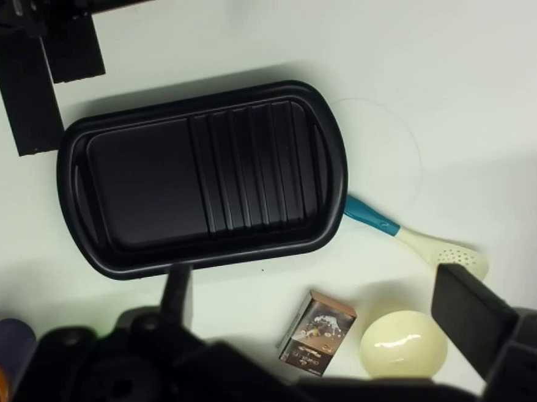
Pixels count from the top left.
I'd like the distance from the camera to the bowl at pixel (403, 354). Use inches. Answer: 17.6
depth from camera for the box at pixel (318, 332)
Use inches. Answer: 17.2
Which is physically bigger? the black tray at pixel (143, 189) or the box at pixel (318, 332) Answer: black tray
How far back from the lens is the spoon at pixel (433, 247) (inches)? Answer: 16.7
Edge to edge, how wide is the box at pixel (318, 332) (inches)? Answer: 2.0
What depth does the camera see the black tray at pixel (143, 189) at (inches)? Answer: 17.1
